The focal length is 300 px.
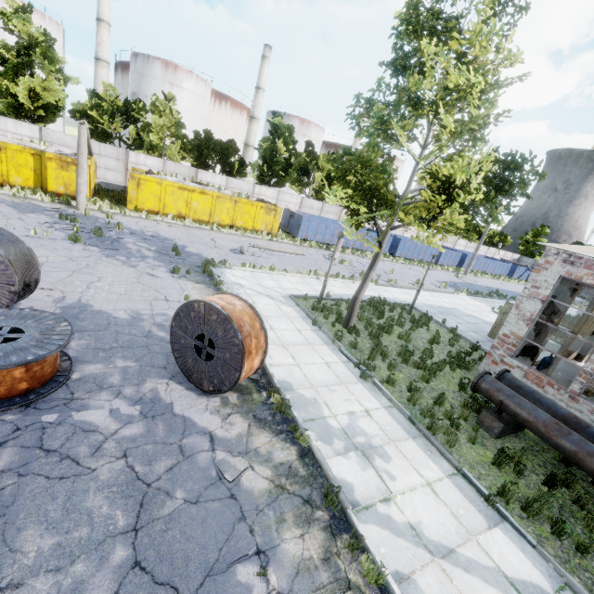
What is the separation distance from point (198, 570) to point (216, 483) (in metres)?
1.15

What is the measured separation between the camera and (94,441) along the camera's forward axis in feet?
16.0

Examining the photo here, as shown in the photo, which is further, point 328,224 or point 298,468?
point 328,224

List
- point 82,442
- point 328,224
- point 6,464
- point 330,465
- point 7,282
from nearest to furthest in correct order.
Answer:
point 6,464 → point 82,442 → point 330,465 → point 7,282 → point 328,224

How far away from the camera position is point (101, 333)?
7531 millimetres

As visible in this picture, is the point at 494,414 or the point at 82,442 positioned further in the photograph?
the point at 494,414

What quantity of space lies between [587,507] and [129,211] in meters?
25.5

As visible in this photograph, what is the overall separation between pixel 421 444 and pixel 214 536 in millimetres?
4899

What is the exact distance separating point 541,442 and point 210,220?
23.0 m

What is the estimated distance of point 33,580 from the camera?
326 cm

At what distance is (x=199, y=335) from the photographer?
21.2ft

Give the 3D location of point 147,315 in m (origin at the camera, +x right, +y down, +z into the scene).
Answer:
(-4.50, 0.54, 8.91)

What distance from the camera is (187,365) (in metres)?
6.66

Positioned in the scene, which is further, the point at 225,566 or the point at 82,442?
the point at 82,442

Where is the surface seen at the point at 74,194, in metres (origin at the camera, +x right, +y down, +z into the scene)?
(-14.56, -6.72, 19.45)

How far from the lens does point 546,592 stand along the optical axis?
14.9 feet

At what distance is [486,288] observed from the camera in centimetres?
3198

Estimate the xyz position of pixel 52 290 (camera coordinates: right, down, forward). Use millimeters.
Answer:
(-7244, -206, 8797)

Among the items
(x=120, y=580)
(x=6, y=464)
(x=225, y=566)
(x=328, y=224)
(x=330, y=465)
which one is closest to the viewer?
(x=120, y=580)

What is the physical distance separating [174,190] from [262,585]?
2306 cm

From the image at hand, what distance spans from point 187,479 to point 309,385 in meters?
3.77

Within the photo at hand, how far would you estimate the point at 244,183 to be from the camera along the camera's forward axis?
3075 cm

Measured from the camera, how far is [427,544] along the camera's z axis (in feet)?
15.6
